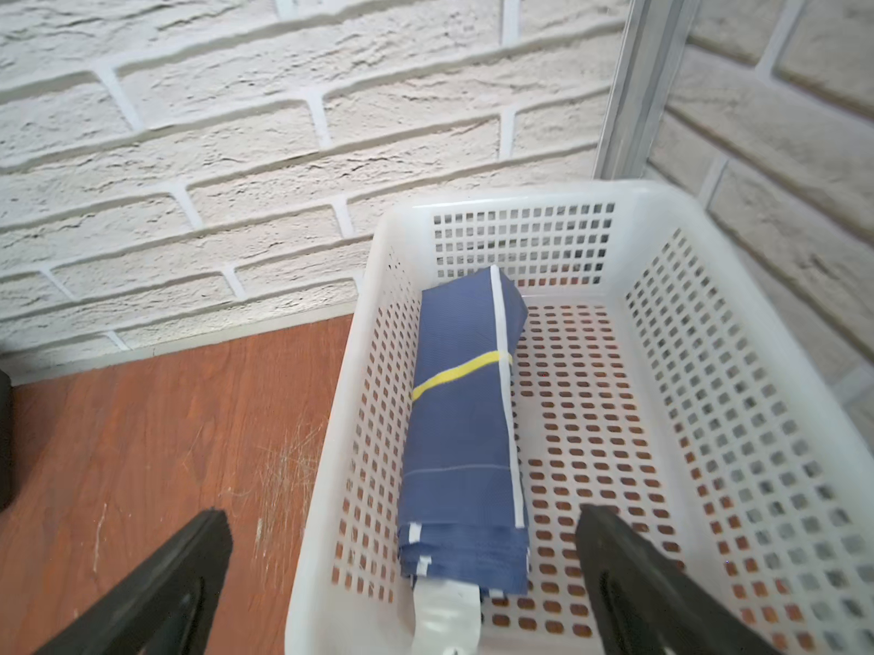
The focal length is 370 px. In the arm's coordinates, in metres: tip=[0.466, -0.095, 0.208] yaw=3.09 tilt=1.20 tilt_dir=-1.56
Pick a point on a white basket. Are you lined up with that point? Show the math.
White basket: at (679, 415)
Spot straight below the gripper: (452, 610)
Error right in the picture ≈ 0.175 m
Error up in the picture ≈ 0.112 m
Picture right, in the arm's axes = (cos(yaw), sin(yaw)) = (cos(3.09), sin(3.09)) = (-0.999, 0.052)
Picture up, in the arm's axes = (-sin(yaw), cos(yaw)) = (-0.052, -0.999)
Move = error right · picture right + error up · picture up = 0.175 · (-0.999, 0.052) + 0.112 · (-0.052, -0.999) = (-0.181, -0.103) m
New position = tip + move = (0.466, -0.095) + (-0.181, -0.103) = (0.285, -0.198) m
Length of the move = √((-0.181)² + (-0.103)²) = 0.208 m
Lined up (within 0.02 m)? 0.208 ≥ 0.02, so no
